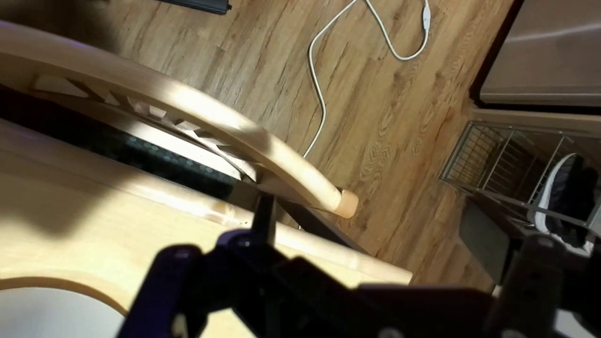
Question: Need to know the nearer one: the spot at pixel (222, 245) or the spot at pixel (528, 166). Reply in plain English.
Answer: The spot at pixel (222, 245) is closest.

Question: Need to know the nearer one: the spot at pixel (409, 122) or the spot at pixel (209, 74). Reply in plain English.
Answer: The spot at pixel (209, 74) is closest.

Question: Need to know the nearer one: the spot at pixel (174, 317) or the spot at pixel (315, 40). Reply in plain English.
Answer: The spot at pixel (174, 317) is closest.

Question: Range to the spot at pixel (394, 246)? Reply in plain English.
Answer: About 160 centimetres.

